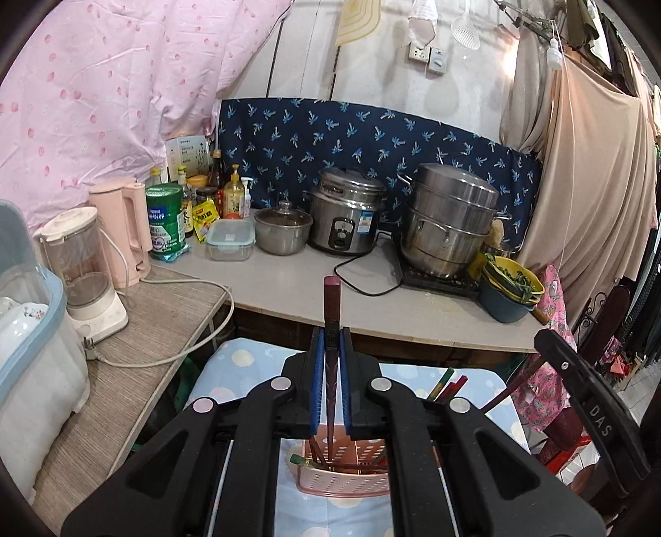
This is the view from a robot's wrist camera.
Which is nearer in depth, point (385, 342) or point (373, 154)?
point (385, 342)
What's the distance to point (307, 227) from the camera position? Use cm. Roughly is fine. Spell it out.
eighty centimetres
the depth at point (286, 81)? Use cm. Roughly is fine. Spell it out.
eighty-nine centimetres
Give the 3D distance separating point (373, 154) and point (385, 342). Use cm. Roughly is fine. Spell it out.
seventy-one centimetres
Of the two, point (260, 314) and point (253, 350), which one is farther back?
point (260, 314)
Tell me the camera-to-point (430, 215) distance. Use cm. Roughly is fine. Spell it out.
sixty-seven centimetres
